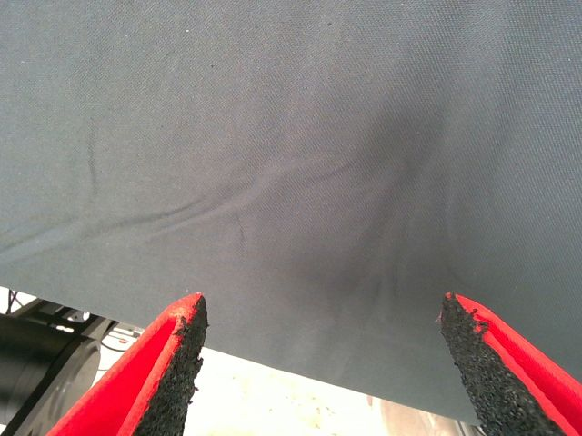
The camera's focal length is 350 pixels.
Q: what is distance between pixel column 398, row 229 and pixel column 142, row 341
(in centimeters)
A: 13.8 centimeters
Q: How long would a straight line from pixel column 296, row 286 to pixel column 528, row 144 be, in centimeters?
A: 13.4 centimeters
Q: From the camera, how far is pixel column 330, row 204, in centimeters?
A: 17.6 centimeters
Q: Is pixel column 296, row 286 in front of pixel column 142, row 341, as seen from the camera?
A: No
Q: Depth order question: does pixel column 421, row 405 come after pixel column 398, row 229 going away from the camera?
A: Yes
Q: Pixel column 104, row 181 closer than 10 centimeters to the lens?
A: No
